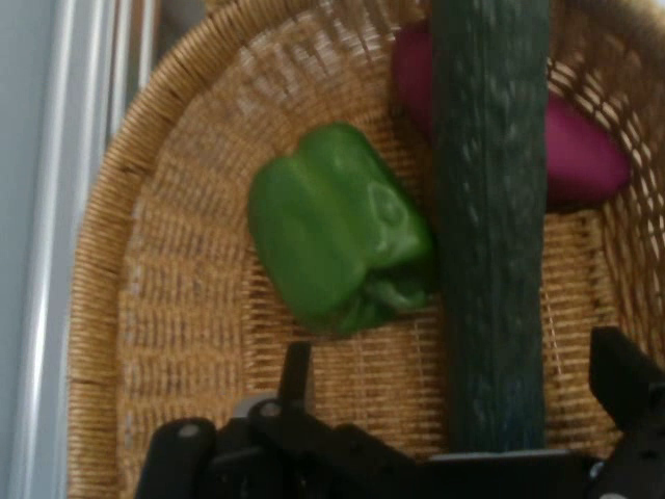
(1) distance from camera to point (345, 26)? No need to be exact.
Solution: Roughly 27 centimetres
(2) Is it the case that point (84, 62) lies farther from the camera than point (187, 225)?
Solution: Yep
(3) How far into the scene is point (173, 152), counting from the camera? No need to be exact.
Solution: Roughly 28 centimetres
